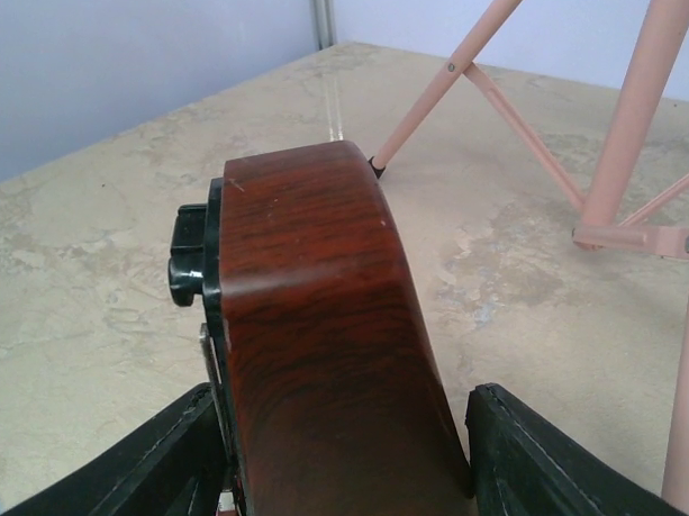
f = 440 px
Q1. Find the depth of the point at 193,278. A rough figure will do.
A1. Roughly 7 centimeters

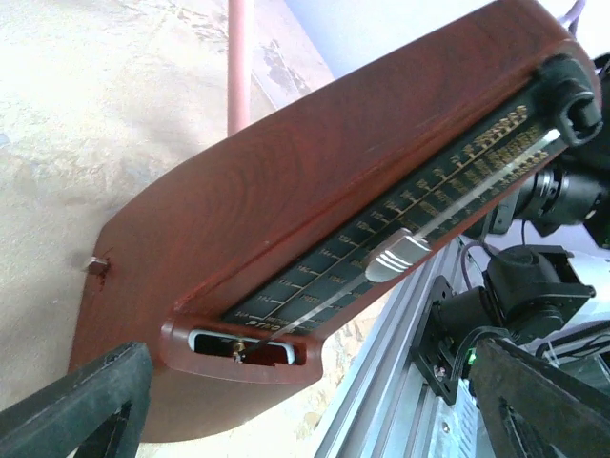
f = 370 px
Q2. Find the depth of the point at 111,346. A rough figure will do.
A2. Roughly 13 centimeters

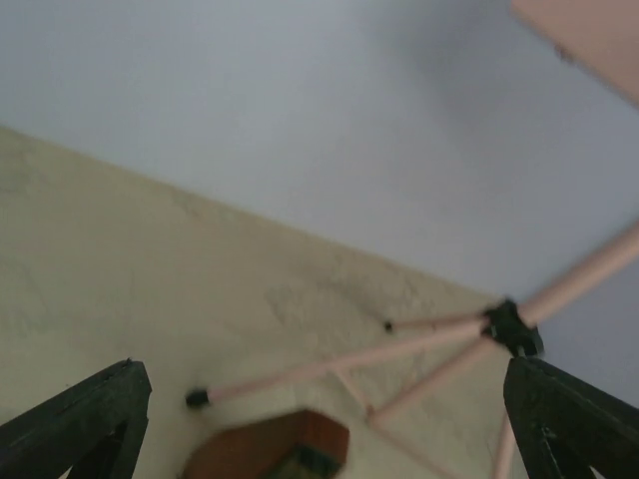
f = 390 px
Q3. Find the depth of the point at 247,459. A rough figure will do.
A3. Roughly 27 centimeters

